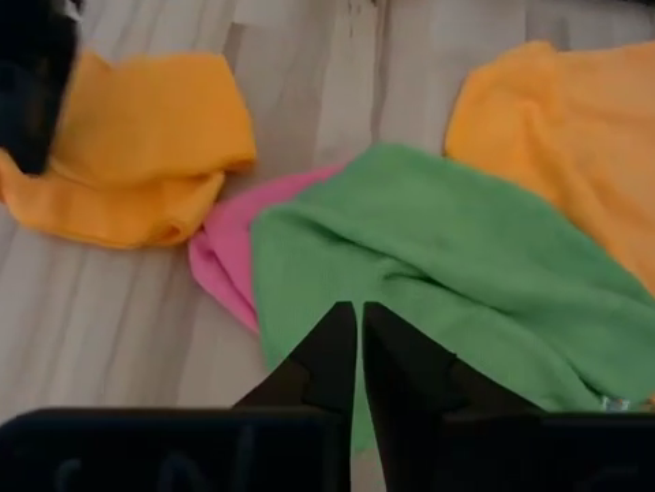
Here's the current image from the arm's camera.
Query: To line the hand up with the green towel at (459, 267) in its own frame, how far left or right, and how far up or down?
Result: Right by 82 millimeters, down by 61 millimeters.
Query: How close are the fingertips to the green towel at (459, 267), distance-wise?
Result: 214 millimeters.
